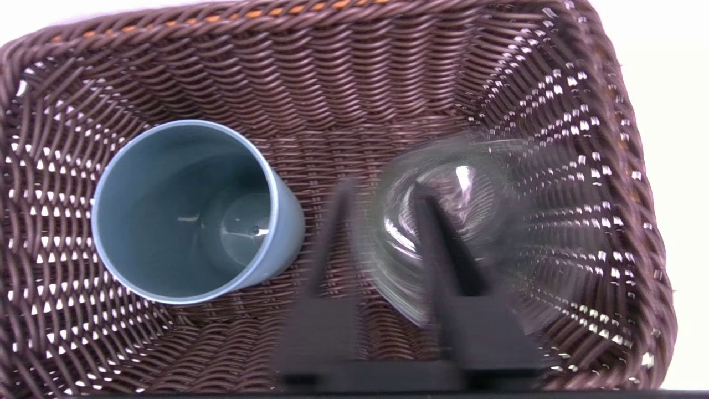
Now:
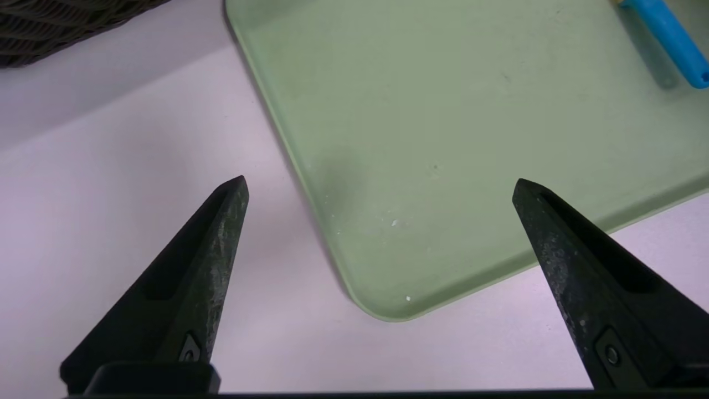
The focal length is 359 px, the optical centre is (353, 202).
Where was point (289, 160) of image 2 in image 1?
out of view
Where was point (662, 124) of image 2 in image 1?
out of view
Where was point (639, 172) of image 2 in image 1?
out of view
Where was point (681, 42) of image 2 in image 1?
out of view
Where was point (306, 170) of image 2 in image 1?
out of view
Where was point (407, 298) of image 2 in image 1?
out of view
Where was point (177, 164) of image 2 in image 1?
out of view
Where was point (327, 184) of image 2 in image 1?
out of view
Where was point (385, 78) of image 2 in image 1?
out of view
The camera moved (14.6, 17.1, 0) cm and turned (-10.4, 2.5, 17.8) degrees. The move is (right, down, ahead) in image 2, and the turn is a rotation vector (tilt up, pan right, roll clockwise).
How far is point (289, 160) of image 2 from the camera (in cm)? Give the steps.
Same point in image 1: out of view, so can't triangulate
Estimated depth ≈ 25.2 cm
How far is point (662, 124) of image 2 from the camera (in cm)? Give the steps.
Same point in image 1: out of view, so can't triangulate
Estimated depth ≈ 24.3 cm
